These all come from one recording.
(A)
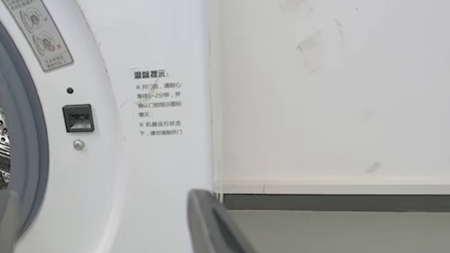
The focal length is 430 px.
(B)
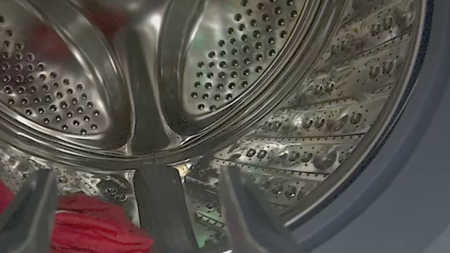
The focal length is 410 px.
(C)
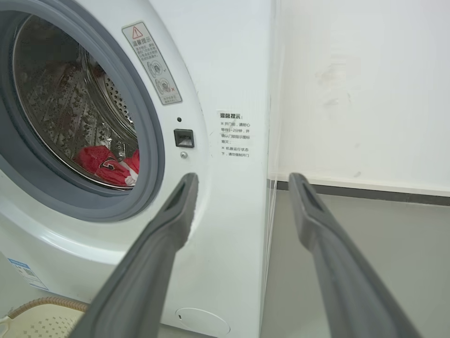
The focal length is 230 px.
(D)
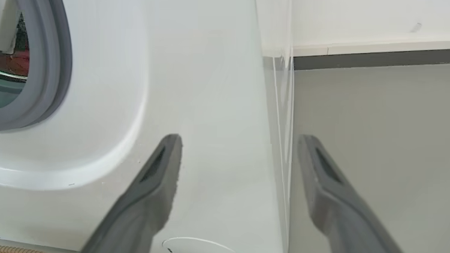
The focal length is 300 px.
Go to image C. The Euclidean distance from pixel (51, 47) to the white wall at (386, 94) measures 901 mm.
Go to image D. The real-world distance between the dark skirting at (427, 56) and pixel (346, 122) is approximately 301 mm.
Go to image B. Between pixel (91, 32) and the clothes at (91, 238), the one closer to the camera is the clothes at (91, 238).
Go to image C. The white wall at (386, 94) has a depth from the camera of 668 mm.
